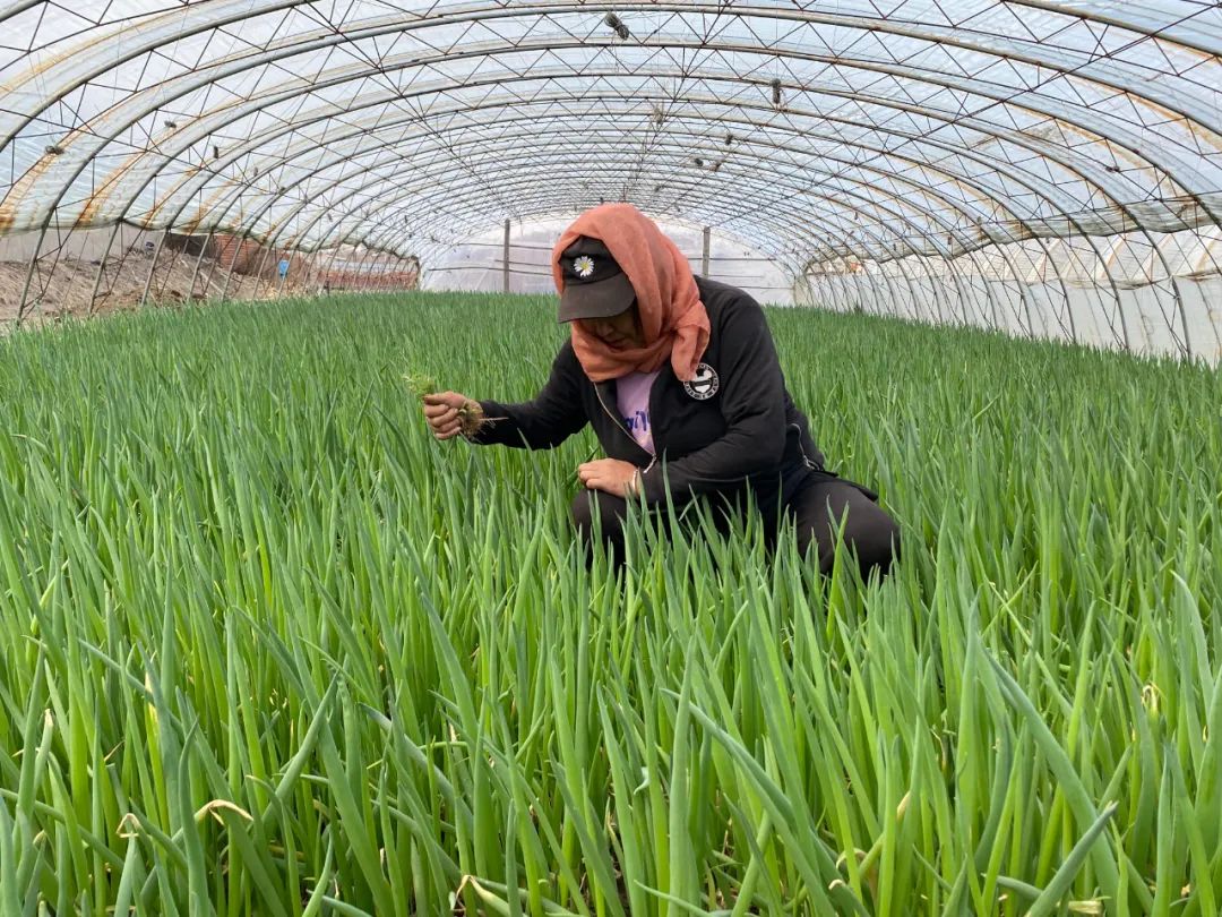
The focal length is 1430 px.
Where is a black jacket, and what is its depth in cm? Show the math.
Pixel: (681, 414)
Edge pixels: (471, 439), (791, 402)
Span in pixels = √((791 - 471)² + (439 - 402)²) = 322 px
Real span ≈ 53.0 cm
Depth = focal length · real span / span in pixels = 1430 · 53.0 / 322 = 235.4 cm
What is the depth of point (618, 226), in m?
2.17
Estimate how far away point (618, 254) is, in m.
2.15
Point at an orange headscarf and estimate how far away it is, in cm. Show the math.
Pixel: (653, 296)
Edge pixels: (608, 204), (683, 380)
Span in pixels = √((683 - 608)² + (380 - 204)²) = 191 px
Real span ≈ 30.4 cm
Depth = focal length · real span / span in pixels = 1430 · 30.4 / 191 = 227.6 cm
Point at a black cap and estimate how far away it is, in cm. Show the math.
Pixel: (593, 281)
Edge pixels: (577, 240), (605, 317)
Span in pixels = √((605 - 577)² + (317 - 240)²) = 82 px
Real span ≈ 12.6 cm
Depth = focal length · real span / span in pixels = 1430 · 12.6 / 82 = 219.7 cm
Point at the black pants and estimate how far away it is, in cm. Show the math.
Pixel: (775, 505)
Edge pixels: (571, 507), (895, 522)
Span in pixels = √((895 - 571)² + (522 - 507)²) = 324 px
Real span ≈ 51.2 cm
Depth = focal length · real span / span in pixels = 1430 · 51.2 / 324 = 226.0 cm
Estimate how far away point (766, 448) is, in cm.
226.5
